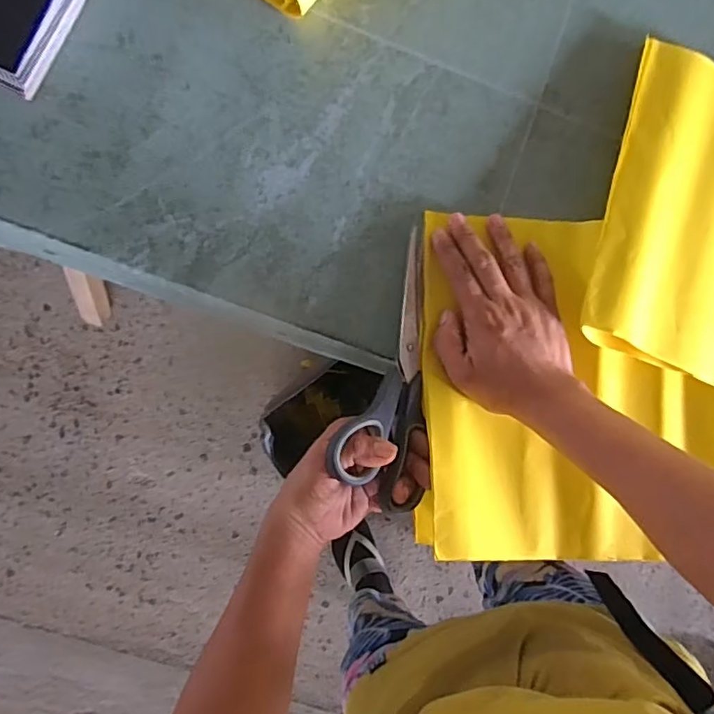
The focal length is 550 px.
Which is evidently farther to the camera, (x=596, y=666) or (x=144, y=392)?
(x=144, y=392)

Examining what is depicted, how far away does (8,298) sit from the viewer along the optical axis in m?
1.284

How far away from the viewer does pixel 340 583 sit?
1.222 meters

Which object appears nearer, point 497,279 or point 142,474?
point 497,279

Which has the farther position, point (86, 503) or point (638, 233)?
point (86, 503)

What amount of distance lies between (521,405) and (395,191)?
0.188 metres

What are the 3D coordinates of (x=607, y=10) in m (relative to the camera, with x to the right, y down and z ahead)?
(0.205, -0.280, 0.460)

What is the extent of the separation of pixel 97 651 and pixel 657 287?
1.338 m

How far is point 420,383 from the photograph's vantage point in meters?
0.397

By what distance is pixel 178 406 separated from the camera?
126.2cm

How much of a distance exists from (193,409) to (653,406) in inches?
40.93

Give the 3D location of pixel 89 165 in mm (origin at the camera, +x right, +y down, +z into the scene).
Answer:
(-189, -135, 422)

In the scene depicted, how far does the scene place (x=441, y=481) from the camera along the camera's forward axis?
1.216 ft

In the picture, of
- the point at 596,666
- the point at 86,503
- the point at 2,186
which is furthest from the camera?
the point at 86,503

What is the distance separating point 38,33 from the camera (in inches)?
16.00

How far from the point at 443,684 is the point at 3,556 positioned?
1.174 m

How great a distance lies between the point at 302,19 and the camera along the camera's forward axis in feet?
1.451

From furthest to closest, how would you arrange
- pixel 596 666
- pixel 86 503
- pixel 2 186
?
pixel 86 503 → pixel 2 186 → pixel 596 666

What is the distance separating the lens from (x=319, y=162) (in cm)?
42.9

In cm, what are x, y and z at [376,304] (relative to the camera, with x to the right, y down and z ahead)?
(1.5, -3.7, 41.2)

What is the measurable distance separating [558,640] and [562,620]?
0.051 meters

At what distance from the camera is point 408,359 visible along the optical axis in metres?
0.399

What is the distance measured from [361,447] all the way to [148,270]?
199 millimetres
